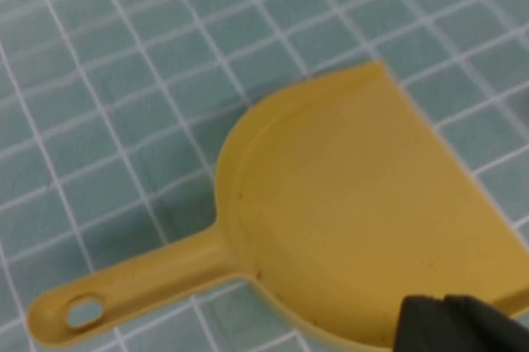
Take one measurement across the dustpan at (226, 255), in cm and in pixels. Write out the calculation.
Physical size ≈ 27.6 cm
Edges: (26, 320), (471, 178)
Apparent size = √((471 - 26)² + (320 - 178)²) = 467 px
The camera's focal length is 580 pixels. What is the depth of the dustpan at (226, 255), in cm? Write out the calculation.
Depth = focal length × physical size / apparent size = 580 × 27.6 / 467 = 34.3 cm
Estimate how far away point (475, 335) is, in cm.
9.4
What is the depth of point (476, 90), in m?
0.393
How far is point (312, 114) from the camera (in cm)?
39.6
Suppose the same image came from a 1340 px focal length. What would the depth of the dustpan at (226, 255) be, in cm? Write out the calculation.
Depth = focal length × physical size / apparent size = 1340 × 27.6 / 467 = 79.2 cm
